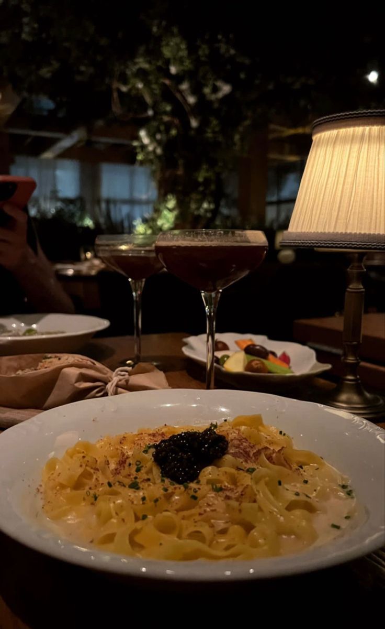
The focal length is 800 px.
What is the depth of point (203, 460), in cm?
55.5
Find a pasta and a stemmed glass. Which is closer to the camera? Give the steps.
Pasta: at (203, 506), depth ≈ 51.5 cm
Stemmed glass: at (210, 267), depth ≈ 73.9 cm
Depths: 51.5 < 73.9
Closer to the camera: pasta
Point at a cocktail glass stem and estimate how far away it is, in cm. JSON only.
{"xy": [211, 333], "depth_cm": 72.8}
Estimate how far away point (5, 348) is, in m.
0.818
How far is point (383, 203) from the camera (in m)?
0.744
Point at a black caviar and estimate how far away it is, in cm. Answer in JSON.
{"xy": [189, 453], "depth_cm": 55.4}
